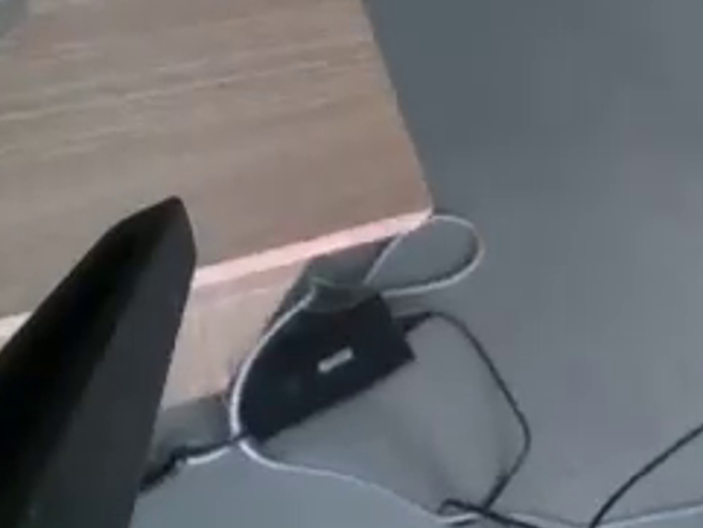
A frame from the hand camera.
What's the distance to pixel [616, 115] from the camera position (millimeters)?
Close to 1297 millimeters.
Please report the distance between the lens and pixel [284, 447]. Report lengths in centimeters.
That's 104.8 centimeters.
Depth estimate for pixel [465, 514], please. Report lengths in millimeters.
Its depth is about 1075 millimeters.
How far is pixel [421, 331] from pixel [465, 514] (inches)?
Looks like 8.6 inches.
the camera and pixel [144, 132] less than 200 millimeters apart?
No
